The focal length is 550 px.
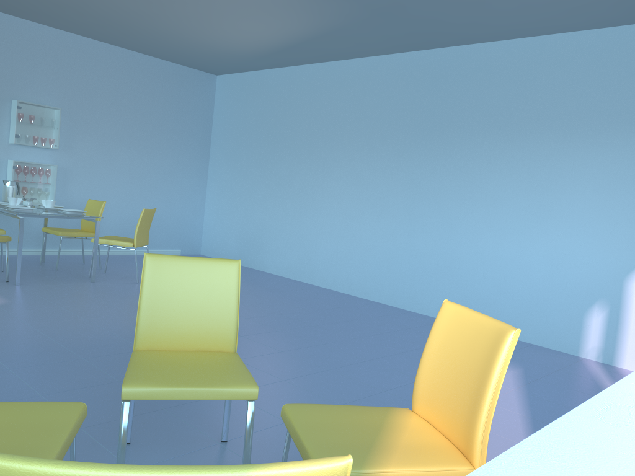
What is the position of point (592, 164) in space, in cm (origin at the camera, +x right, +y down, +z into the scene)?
(208, -56, 416)

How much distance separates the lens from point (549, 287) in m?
4.23

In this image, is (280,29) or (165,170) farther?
(165,170)

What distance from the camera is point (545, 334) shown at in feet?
13.9

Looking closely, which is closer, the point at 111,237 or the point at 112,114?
the point at 111,237

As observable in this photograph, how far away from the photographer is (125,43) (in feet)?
20.7

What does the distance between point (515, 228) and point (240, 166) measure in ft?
12.6

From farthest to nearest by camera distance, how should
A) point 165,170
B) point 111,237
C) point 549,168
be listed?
point 165,170, point 111,237, point 549,168

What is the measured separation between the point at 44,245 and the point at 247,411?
4846 mm

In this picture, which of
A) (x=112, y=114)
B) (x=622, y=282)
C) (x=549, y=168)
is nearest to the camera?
(x=622, y=282)

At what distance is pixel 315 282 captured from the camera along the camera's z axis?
609 cm

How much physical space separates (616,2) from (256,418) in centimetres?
360

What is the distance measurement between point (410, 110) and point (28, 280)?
379cm

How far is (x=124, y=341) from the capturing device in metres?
3.24

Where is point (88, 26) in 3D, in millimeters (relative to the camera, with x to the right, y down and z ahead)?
(-2401, -2225, 5778)

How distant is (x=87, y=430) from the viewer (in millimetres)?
2063

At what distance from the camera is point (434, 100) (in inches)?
204

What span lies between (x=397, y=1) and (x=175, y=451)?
3.55 metres

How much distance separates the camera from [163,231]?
7293mm

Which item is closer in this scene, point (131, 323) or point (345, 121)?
point (131, 323)

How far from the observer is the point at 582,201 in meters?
4.16

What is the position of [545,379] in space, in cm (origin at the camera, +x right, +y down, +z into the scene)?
(140, 87, 338)

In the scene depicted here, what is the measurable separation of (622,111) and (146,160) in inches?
209
